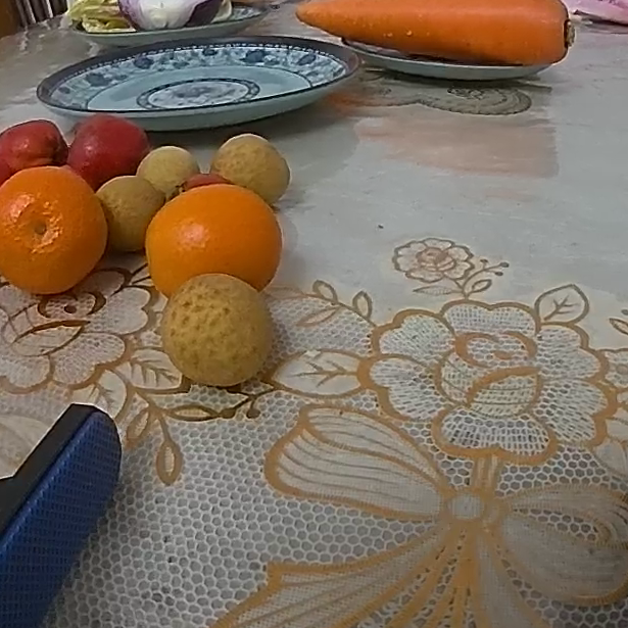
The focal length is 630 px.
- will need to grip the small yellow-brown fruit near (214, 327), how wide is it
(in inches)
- 0.9 in.
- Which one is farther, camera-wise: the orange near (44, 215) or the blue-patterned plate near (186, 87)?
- The blue-patterned plate.
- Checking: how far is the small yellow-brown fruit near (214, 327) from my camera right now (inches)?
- 4.9 in.
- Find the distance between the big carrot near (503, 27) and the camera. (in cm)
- 33.7 cm.
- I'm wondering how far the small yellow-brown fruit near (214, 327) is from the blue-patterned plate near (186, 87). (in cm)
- 25.1 cm.
